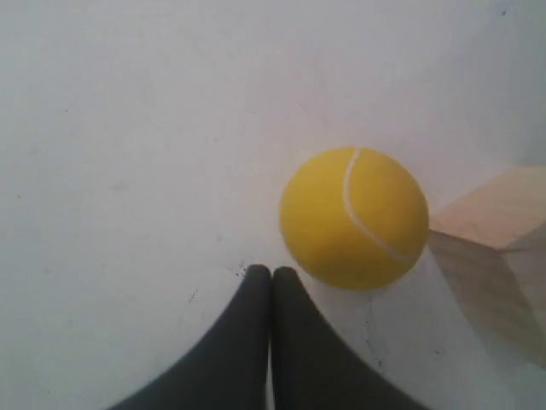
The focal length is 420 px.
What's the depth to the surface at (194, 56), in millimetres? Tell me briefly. The depth of the surface at (194, 56) is 186 millimeters.
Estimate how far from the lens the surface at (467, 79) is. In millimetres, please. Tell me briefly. The surface at (467, 79) sits 205 millimeters from the camera.
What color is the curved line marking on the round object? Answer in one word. White
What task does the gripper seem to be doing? Approaching a ball, perhaps to grasp it
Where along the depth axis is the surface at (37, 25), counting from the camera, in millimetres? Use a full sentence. Along the camera's viewing axis, the surface at (37, 25) is 177 millimeters out.
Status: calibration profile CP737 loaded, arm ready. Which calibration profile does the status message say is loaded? CP737
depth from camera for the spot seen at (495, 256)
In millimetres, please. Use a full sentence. By my estimate, the spot seen at (495, 256) is 150 millimeters from the camera.
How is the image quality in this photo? The image is somewhat soft and blurry, with dim, muted lighting.
